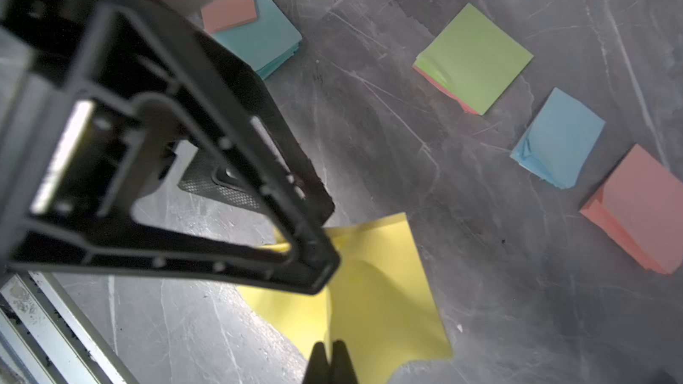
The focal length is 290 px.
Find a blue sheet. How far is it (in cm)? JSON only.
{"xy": [552, 149], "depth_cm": 24.0}
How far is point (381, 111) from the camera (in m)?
0.263
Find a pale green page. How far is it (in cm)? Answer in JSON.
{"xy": [473, 59], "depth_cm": 25.6}
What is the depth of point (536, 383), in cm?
23.4
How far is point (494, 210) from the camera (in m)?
0.249
